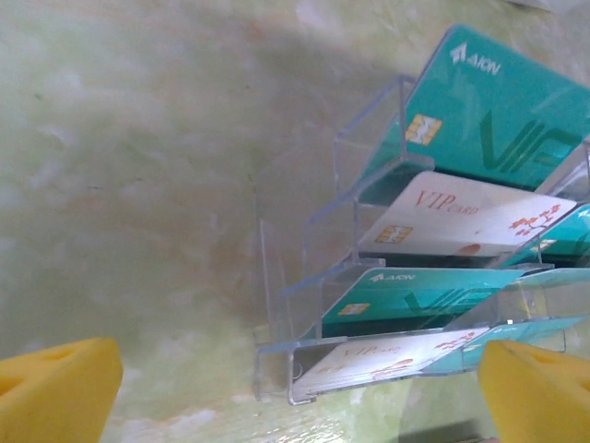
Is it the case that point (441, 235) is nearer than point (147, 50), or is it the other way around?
point (441, 235)

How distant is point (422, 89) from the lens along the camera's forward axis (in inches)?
3.86

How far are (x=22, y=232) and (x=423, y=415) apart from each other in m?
0.21

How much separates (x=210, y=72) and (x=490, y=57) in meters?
0.13

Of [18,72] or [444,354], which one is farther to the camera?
[444,354]

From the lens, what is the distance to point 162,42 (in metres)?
0.17

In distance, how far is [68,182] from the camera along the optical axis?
140mm

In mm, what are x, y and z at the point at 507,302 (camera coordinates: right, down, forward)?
(153, 58, 258)

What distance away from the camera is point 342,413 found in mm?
179

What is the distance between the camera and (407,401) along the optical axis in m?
0.20

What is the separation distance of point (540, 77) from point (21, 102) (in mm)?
180

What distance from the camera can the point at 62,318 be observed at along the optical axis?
0.13 m

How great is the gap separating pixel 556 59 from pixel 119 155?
0.43 meters

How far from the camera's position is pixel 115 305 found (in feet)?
0.46

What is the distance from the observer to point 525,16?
0.35 m

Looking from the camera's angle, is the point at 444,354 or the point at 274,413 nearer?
the point at 274,413

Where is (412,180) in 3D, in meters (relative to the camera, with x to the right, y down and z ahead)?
(0.034, -0.012, 0.106)

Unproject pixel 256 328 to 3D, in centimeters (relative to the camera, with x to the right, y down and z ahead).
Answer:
(-1.8, 4.9, 16.5)

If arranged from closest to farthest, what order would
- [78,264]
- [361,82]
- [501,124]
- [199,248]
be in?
[501,124] < [78,264] < [199,248] < [361,82]

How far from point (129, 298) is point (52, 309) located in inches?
1.02

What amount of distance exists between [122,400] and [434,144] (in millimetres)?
144

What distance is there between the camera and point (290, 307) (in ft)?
0.58

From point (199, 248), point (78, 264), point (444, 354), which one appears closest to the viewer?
point (78, 264)
